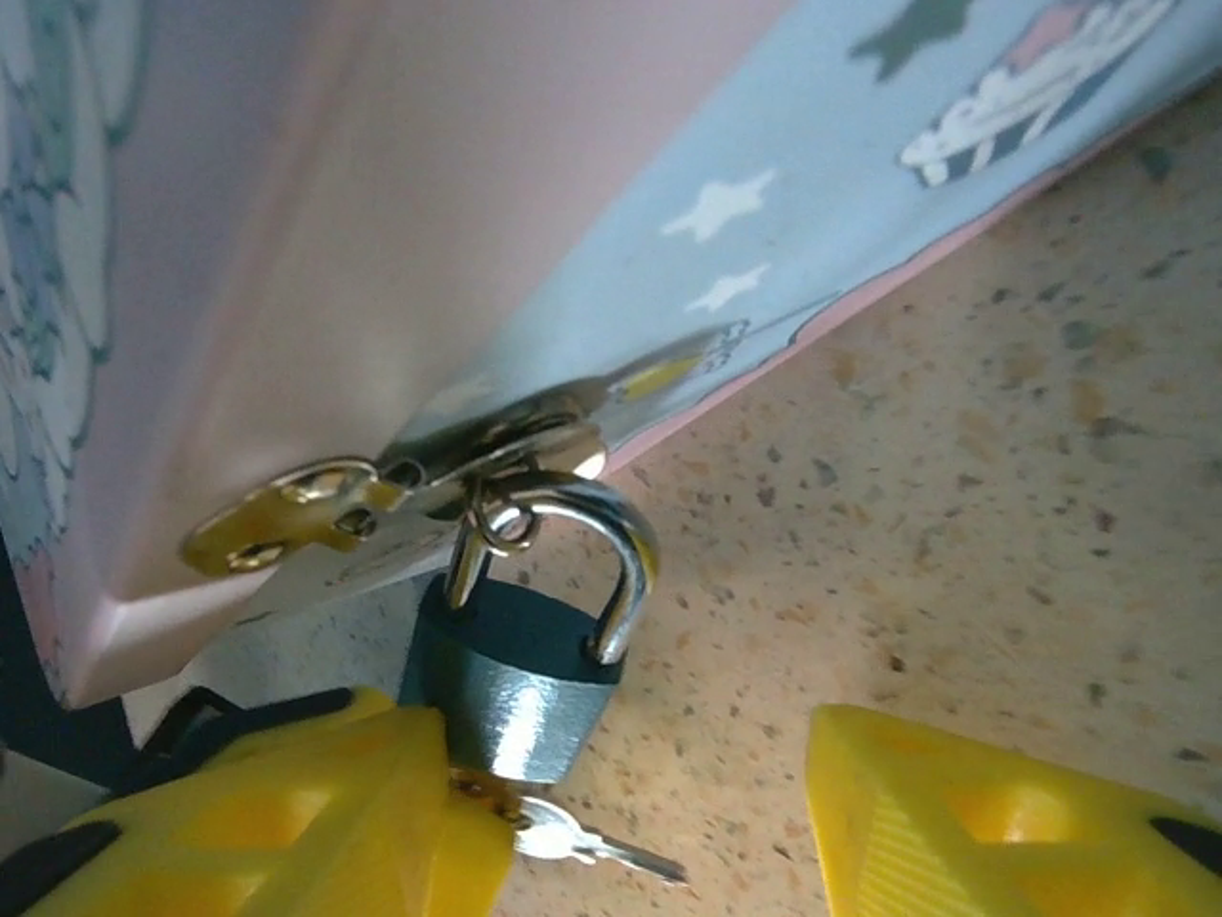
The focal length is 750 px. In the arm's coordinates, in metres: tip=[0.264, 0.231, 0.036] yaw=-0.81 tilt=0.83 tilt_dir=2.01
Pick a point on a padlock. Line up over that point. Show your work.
Padlock: pixel (516, 663)
Going straight down, the gripper lands at: (753, 669)
Gap right in the picture ≈ -0.007 m
Gap up in the picture ≈ 0.013 m
Picture right, in the arm's axes = (cos(yaw), sin(yaw)) = (cos(-0.81), sin(-0.81)) = (0.689, -0.724)
Picture up, in the arm's axes = (-sin(yaw), cos(yaw)) = (0.724, 0.689)
Move = gap right · picture right + gap up · picture up = -0.007 · (0.689, -0.724) + 0.013 · (0.724, 0.689) = (0.005, 0.014) m
New position = tip + move = (0.264, 0.231) + (0.005, 0.014) = (0.269, 0.245) m
Length of the move = √(0.005² + 0.014²) = 0.015 m
Lined up already (within 0.02 m)? 0.015 < 0.02, so yes
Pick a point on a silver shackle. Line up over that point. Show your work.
Silver shackle: pixel (604, 644)
Going straight down, the gripper lands at: (753, 669)
Gap right in the picture ≈ -0.002 m
Gap up in the picture ≈ 0.014 m
Picture right, in the arm's axes = (cos(yaw), sin(yaw)) = (cos(-0.81), sin(-0.81)) = (0.689, -0.724)
Picture up, in the arm's axes = (-sin(yaw), cos(yaw)) = (0.724, 0.689)
Move = gap right · picture right + gap up · picture up = -0.002 · (0.689, -0.724) + 0.014 · (0.724, 0.689) = (0.009, 0.011) m
New position = tip + move = (0.264, 0.231) + (0.009, 0.011) = (0.273, 0.242) m
Length of the move = √(0.009² + 0.011²) = 0.014 m
Lined up already (within 0.02 m)? 0.014 < 0.02, so yes
